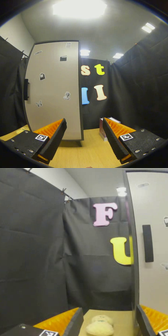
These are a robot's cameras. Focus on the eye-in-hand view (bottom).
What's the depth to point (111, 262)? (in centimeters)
Roughly 143.0 cm.
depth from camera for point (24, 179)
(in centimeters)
Looks like 97.0 cm.
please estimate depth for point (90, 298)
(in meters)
Looks like 1.390 m.
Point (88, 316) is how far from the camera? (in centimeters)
94.1 cm from the camera.
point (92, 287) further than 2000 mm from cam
Nope.
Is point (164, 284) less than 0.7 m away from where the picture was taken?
Yep.
